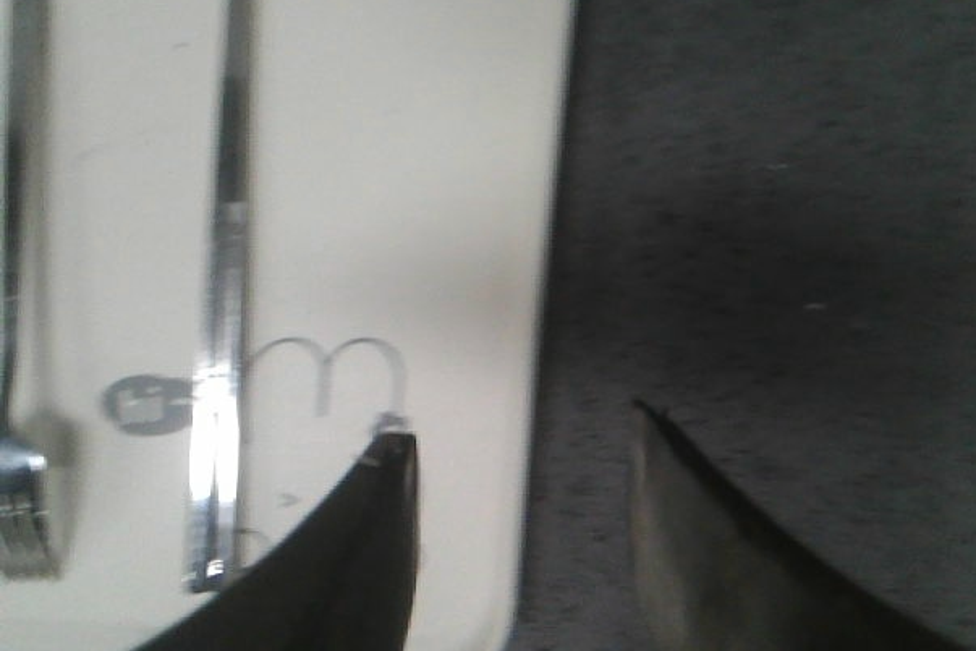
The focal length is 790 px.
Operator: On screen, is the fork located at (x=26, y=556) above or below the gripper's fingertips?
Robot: Below.
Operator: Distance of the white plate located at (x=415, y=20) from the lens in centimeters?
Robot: About 23.4 cm.
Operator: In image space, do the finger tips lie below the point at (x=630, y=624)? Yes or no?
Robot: No.
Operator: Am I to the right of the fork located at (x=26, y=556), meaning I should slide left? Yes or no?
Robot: Yes.
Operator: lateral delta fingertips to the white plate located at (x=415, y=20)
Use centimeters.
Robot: Left by 3.3 cm.
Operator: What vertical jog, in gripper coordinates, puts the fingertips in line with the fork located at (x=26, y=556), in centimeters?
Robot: Down by 9.1 cm.
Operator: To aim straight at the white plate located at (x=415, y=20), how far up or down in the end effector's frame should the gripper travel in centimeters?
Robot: Up by 5.7 cm.
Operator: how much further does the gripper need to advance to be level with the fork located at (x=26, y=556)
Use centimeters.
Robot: About 9.2 cm.
